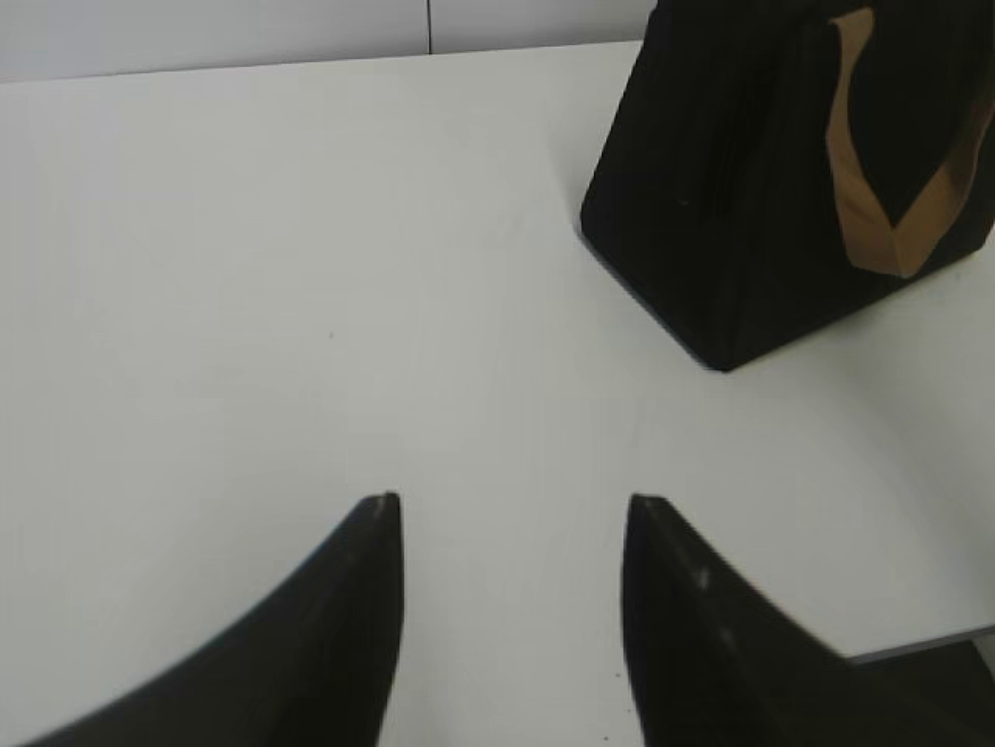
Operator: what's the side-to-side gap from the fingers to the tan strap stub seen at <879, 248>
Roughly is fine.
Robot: From here, 20 centimetres right.
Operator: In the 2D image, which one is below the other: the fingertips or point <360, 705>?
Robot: Point <360, 705> appears below the fingertips in the 2D image.
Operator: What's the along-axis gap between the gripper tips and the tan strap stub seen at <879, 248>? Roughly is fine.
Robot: The tan strap stub seen at <879, 248>: 31 centimetres.
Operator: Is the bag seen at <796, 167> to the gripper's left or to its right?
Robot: Confirmed: right.
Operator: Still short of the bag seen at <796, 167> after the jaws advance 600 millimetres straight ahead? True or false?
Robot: False.
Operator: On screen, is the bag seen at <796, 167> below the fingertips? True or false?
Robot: False.
